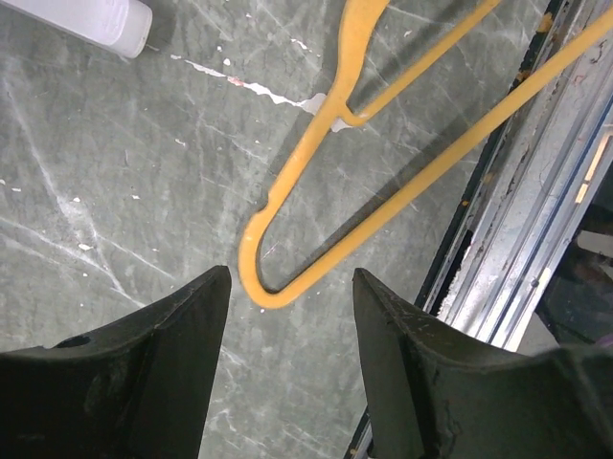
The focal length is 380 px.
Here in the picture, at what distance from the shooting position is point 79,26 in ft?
0.655

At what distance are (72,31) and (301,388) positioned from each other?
29.1 cm

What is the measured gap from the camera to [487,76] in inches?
10.50

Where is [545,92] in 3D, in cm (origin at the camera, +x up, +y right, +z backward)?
(10.5, 18.0, -27.8)

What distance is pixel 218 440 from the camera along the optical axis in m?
0.311

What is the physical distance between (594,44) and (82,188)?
37.5 centimetres

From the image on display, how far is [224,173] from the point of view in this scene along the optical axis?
25.4cm

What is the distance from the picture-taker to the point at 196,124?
24.3 centimetres

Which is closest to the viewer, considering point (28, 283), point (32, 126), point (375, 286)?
point (375, 286)

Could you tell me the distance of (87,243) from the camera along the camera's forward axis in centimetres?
25.1

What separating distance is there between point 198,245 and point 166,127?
82 mm

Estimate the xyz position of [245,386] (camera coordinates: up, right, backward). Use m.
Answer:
(-0.125, -0.048, -0.302)

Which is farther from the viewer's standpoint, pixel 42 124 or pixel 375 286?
pixel 42 124

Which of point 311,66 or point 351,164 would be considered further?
point 351,164

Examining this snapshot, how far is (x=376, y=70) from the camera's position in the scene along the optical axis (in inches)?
9.95

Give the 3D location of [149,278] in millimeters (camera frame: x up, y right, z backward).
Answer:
(-33, -110, -265)

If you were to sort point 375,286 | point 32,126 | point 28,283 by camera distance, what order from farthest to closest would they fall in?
point 28,283
point 32,126
point 375,286

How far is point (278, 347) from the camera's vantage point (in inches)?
11.71

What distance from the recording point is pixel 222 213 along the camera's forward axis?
26.1 cm

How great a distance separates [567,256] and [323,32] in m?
0.272

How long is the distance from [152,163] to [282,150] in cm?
8.5

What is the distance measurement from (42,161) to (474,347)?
262 mm

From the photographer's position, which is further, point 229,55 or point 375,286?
point 229,55
